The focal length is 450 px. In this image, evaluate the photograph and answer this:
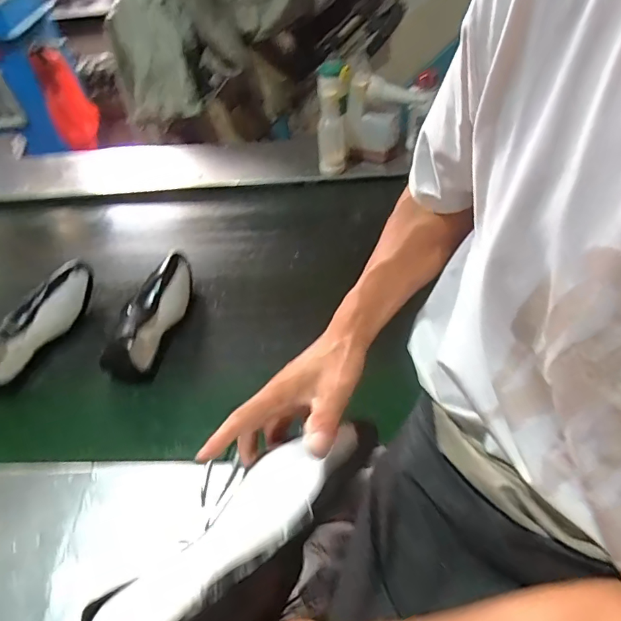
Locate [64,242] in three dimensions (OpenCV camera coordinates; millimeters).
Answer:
(-645, -179, 1174)

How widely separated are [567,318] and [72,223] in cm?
122.7

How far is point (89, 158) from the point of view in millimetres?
1307

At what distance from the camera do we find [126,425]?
0.81 m

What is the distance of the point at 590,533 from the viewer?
1.091 ft

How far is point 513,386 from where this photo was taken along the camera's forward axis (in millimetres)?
338

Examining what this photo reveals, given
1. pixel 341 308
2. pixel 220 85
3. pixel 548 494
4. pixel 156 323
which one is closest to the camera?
pixel 548 494

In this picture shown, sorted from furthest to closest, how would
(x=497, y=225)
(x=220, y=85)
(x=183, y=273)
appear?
(x=220, y=85)
(x=183, y=273)
(x=497, y=225)

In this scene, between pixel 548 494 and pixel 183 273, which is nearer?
pixel 548 494

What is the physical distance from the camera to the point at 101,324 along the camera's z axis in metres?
0.96

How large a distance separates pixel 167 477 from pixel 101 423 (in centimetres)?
22.9

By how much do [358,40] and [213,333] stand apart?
1.04 m

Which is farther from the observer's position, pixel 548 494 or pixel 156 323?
pixel 156 323

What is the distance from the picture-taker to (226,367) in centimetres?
86.1

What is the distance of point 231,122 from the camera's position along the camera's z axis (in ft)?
4.82

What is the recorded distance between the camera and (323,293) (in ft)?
3.17

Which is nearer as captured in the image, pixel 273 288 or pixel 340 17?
pixel 273 288

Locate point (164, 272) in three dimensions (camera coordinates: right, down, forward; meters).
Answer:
(-0.292, -0.076, 0.899)

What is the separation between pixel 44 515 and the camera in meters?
0.65

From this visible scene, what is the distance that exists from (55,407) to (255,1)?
48.05 inches

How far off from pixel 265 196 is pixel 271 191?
0.02 metres

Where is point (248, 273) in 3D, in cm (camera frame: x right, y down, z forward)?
(-13.9, -8.2, 100.2)

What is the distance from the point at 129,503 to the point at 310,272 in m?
0.57
